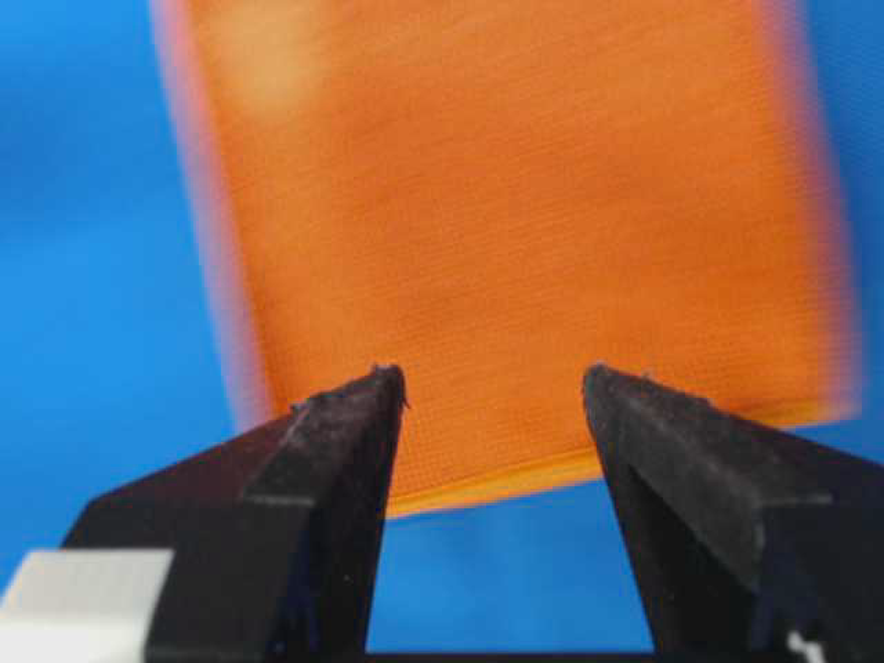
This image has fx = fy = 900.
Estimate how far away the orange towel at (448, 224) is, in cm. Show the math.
Physical size ~ 14.9 cm
Edges: (228, 270), (817, 149)
Size in pixels = sqrt((817 - 228)**2 + (270 - 149)**2) = 601 px
Distance = focal length * physical size / size in pixels = 900 * 14.9 / 601 = 22.3 cm
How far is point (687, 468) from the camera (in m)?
0.10
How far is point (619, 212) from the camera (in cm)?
21.1
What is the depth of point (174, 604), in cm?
7.6
